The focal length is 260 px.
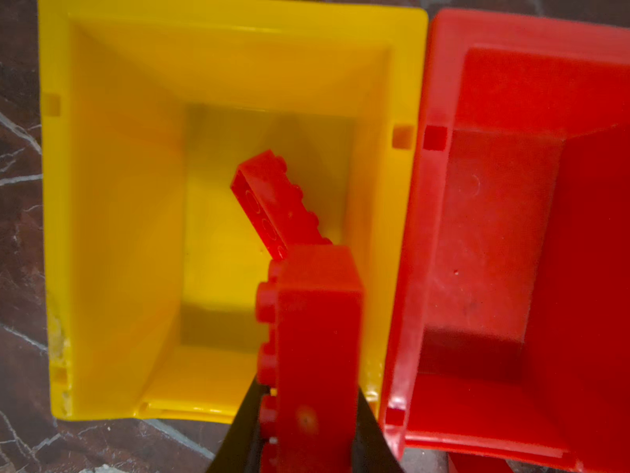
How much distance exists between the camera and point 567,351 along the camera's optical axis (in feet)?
0.499

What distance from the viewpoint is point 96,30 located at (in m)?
0.084

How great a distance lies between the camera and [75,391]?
0.097m

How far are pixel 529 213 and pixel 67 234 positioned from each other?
227mm

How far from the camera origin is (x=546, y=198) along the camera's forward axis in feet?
0.535

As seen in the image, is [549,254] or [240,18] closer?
[240,18]

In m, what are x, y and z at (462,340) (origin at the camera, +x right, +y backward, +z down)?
(0.094, -0.175, 0.063)

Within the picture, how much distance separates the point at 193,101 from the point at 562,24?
160mm

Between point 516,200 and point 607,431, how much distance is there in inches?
4.43

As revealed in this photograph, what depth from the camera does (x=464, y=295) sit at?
0.171 meters

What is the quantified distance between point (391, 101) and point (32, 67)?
0.702 feet

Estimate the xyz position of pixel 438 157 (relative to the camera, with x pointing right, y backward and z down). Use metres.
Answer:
(0.039, -0.085, -0.023)

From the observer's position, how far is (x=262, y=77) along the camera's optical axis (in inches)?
4.38

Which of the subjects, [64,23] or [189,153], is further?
[189,153]

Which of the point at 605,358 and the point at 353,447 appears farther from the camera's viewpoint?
the point at 605,358

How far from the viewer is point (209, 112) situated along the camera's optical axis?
0.505ft

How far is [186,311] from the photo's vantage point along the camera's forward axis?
0.172 meters

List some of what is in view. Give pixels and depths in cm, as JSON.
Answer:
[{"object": "red bin", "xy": [502, 213], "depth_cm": 16.4}, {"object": "held red brick", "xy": [313, 348], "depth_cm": 5.5}]
